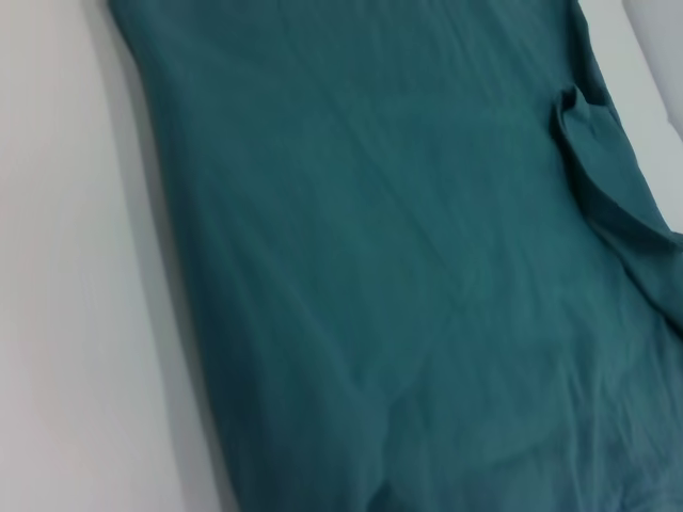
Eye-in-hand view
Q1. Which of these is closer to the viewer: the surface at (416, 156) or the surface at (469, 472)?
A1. The surface at (469, 472).

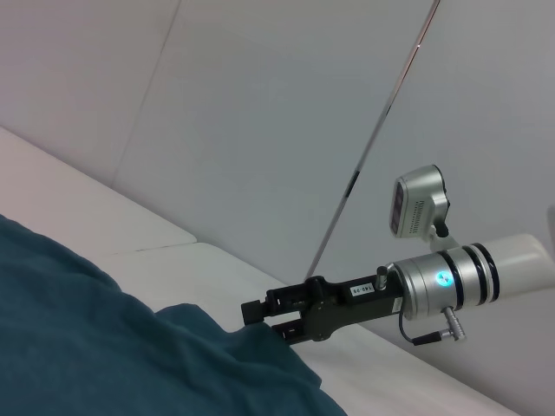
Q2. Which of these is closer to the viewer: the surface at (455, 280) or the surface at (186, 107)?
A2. The surface at (455, 280).

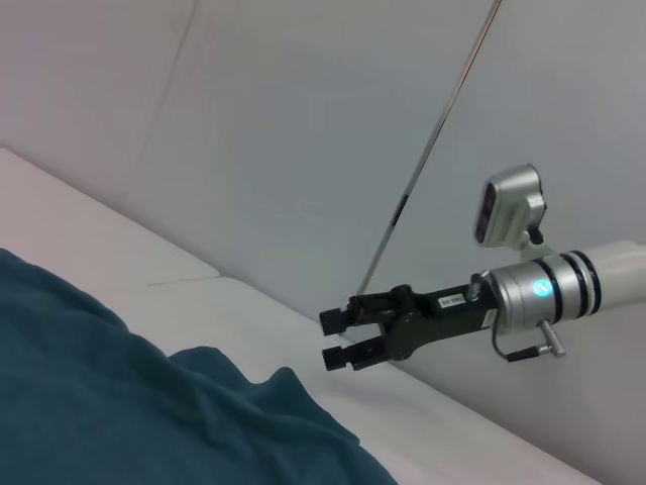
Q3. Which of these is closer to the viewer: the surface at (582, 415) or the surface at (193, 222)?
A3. The surface at (582, 415).

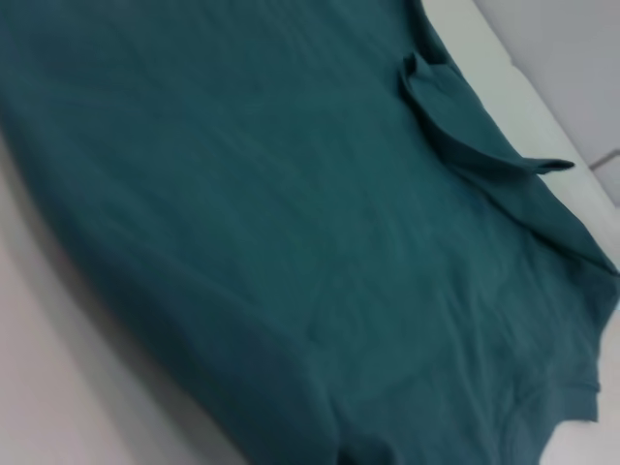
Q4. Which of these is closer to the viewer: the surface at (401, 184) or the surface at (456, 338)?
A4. The surface at (456, 338).

